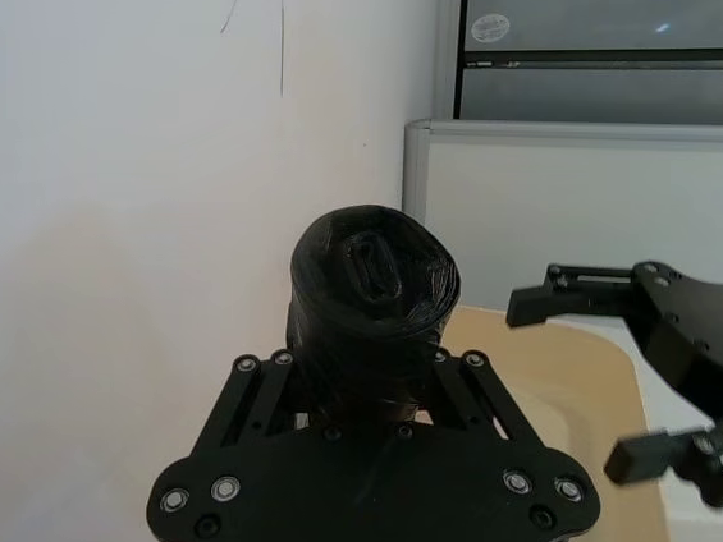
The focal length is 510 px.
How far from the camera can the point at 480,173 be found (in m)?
0.853

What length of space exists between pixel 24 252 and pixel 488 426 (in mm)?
159

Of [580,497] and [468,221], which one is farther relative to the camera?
[468,221]

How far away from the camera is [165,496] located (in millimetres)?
105

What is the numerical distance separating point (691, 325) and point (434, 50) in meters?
1.028

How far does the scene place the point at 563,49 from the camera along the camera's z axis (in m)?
1.044

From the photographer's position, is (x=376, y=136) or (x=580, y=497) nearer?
(x=580, y=497)

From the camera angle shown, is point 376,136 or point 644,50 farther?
point 644,50

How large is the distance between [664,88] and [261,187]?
103.0 cm

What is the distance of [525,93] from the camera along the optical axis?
3.581 ft

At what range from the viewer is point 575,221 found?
845mm

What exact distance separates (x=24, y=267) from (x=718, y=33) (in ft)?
4.071

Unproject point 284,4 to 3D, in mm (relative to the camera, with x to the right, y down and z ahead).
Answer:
(-52, -179, 331)

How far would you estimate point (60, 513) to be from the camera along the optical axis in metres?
0.196

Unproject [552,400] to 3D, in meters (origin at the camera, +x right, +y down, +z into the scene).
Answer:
(0.186, 0.127, 0.500)

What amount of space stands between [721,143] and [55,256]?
888 mm

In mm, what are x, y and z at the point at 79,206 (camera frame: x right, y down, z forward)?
(-107, -25, 186)

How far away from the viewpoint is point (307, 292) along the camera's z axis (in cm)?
13.2

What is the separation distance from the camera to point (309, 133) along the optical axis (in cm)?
40.5

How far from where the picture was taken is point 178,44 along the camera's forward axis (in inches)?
8.95

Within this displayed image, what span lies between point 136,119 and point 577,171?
76.0 cm

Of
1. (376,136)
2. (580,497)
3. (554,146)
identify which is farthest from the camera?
(554,146)

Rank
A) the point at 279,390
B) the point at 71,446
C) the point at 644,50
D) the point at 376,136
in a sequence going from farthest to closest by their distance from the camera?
the point at 644,50
the point at 376,136
the point at 71,446
the point at 279,390
